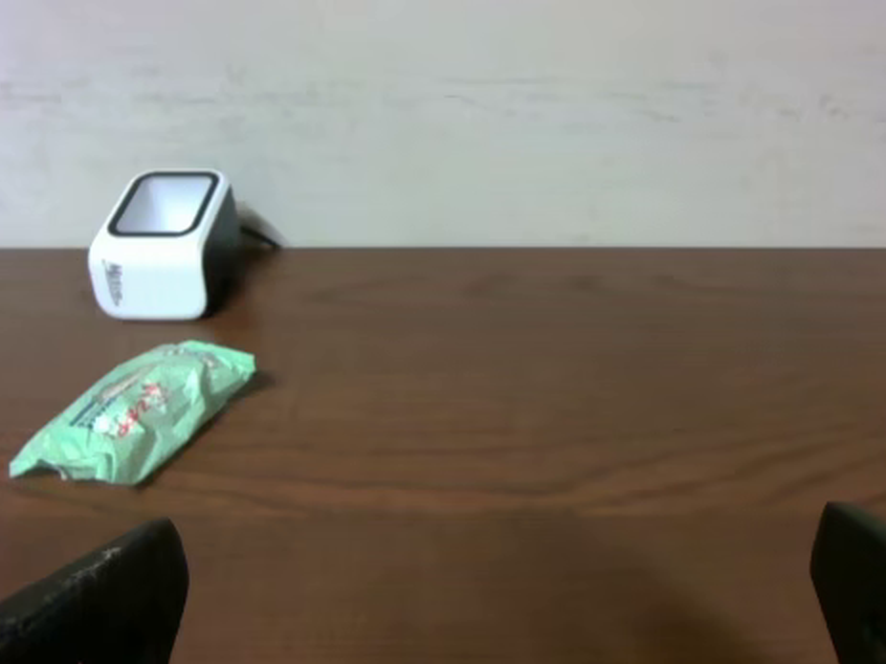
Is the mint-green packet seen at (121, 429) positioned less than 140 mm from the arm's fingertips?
No
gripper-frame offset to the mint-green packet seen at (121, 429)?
Left by 194 mm; down by 107 mm; forward by 205 mm
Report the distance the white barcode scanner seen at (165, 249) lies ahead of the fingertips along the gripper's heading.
373 mm
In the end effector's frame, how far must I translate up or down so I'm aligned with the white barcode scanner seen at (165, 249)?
Down by 57 mm
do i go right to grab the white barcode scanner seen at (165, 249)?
No
